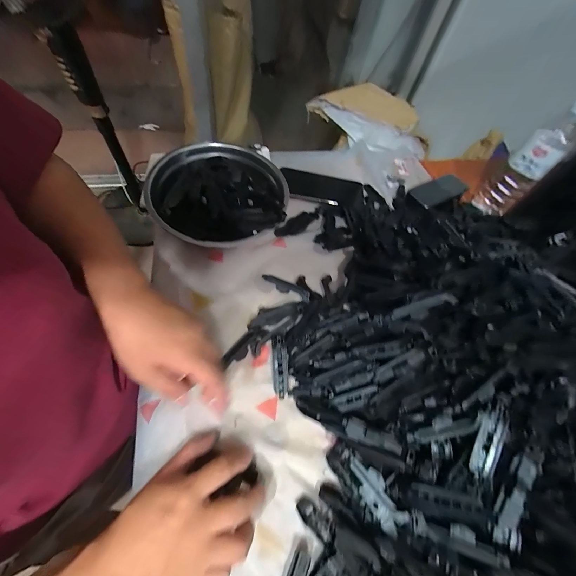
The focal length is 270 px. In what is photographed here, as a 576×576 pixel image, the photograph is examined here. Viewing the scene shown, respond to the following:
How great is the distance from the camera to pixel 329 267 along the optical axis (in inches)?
16.99

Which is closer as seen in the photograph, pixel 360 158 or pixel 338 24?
pixel 360 158

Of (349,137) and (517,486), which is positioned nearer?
(517,486)

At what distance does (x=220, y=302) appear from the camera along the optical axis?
0.381 m

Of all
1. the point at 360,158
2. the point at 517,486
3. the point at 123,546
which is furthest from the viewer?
the point at 360,158

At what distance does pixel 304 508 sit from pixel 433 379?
0.190m

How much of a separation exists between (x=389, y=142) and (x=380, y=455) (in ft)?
3.587

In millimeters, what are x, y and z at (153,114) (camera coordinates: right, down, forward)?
(-740, -952, 1501)

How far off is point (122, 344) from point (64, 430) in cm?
10.5

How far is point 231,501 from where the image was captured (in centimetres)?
24.1

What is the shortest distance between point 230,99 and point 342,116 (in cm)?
53.5

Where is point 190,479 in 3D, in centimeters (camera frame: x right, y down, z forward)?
(-8.5, 16.8, 23.9)

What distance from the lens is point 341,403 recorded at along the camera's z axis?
12.51 inches

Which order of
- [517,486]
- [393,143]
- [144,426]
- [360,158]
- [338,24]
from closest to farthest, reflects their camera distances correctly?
[517,486], [144,426], [360,158], [393,143], [338,24]

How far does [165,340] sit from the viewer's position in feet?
0.775

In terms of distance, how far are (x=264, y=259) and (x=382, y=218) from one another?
0.189 m

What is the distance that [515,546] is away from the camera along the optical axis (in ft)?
0.776

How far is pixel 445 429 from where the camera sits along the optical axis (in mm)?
260

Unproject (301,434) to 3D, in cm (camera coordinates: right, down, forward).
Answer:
(1.6, 16.8, 31.3)

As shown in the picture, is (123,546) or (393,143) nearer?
(123,546)

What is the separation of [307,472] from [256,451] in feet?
0.193

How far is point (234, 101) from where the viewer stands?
1238 millimetres

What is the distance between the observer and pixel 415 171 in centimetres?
60.9
